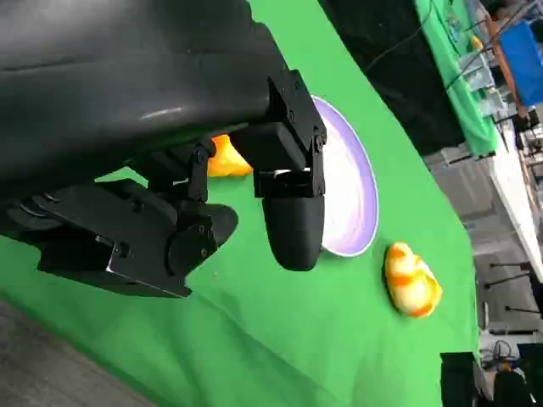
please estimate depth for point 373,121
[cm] 57.7 centimeters
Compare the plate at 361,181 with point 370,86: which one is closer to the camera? the plate at 361,181
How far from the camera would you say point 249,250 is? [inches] 11.5 inches
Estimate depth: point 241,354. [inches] 10.1 inches
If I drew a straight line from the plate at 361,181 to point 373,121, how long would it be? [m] 0.161 meters
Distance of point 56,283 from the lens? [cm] 18.4 centimeters
